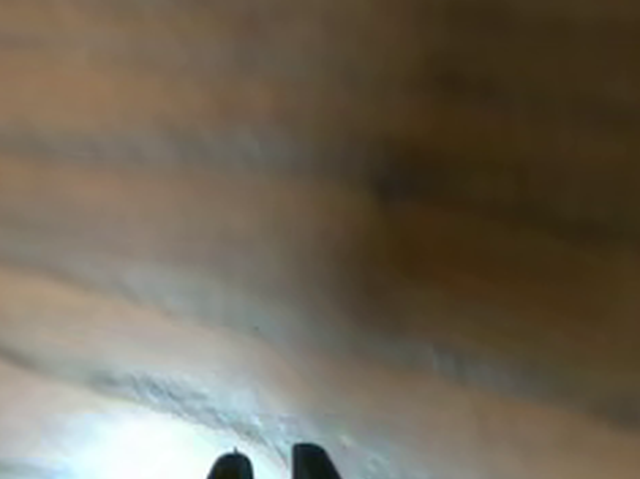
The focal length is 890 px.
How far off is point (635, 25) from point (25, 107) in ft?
0.294

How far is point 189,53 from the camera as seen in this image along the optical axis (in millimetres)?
130

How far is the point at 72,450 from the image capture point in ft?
0.452

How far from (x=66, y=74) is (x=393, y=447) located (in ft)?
0.244

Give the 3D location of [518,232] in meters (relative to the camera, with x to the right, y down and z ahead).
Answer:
(0.028, -0.001, 0.128)

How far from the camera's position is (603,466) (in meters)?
0.130

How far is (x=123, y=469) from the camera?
0.137m

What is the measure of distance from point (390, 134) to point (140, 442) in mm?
61

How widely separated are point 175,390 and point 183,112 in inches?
1.67

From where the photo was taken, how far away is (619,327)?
0.128 m

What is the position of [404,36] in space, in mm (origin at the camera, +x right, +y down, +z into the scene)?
(12, -29, 127)

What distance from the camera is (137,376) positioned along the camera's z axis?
0.445ft

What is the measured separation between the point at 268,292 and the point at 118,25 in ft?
0.151

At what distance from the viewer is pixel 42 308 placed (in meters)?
0.136

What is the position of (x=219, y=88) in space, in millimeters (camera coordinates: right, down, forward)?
(-15, -22, 130)

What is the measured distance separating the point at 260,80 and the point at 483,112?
0.106 feet

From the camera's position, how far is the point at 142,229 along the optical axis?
0.133 meters

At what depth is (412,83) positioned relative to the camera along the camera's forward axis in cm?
12.7
